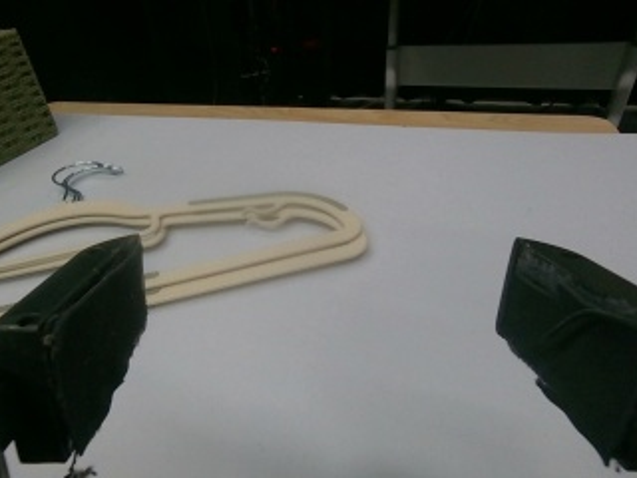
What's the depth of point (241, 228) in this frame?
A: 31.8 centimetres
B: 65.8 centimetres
A
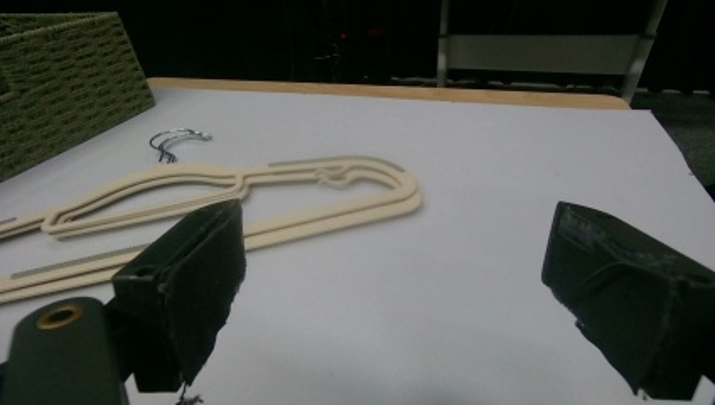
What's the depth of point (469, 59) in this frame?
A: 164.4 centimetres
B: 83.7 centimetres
A
